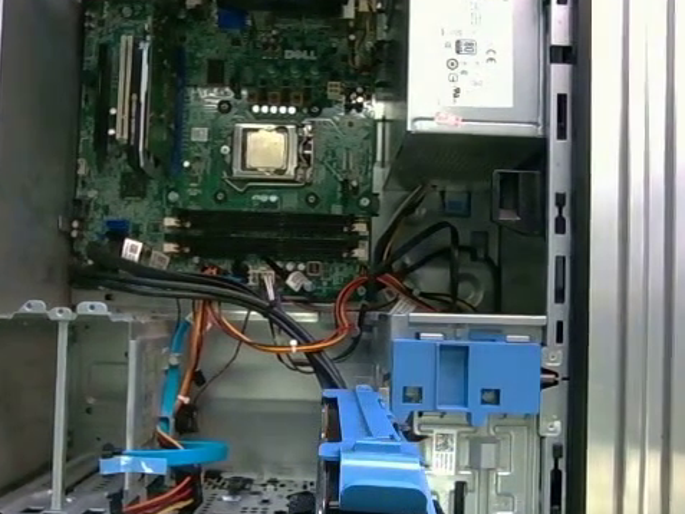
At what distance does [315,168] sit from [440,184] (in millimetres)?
102

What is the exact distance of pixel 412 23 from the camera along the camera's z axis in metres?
0.338

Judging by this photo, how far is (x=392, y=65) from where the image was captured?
1.360 ft

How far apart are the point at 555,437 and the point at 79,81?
1.454ft

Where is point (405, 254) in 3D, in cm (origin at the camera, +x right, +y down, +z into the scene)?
(5.1, -0.1, 46.1)

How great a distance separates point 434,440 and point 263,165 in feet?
0.856

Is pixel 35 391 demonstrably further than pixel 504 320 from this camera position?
Yes

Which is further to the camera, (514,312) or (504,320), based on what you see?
(514,312)

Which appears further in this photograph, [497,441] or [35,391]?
[35,391]

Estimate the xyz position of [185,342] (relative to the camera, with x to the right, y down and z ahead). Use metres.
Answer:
(-0.113, 0.062, 0.406)

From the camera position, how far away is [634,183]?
0.497 meters

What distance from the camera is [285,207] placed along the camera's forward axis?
466mm

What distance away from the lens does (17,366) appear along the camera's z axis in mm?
366

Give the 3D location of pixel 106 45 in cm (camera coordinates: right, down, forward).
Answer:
(-19.3, -17.4, 47.3)

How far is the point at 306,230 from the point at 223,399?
157mm

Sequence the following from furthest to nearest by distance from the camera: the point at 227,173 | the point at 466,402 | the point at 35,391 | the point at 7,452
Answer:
the point at 227,173 → the point at 35,391 → the point at 7,452 → the point at 466,402

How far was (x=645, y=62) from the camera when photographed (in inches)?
20.00

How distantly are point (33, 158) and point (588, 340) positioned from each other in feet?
1.251

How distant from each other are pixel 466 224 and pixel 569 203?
161 millimetres

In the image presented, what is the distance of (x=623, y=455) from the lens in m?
0.473

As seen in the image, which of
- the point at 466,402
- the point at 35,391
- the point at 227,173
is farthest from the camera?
the point at 227,173

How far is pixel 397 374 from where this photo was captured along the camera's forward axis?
304mm

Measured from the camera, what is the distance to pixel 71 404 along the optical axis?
0.456 metres
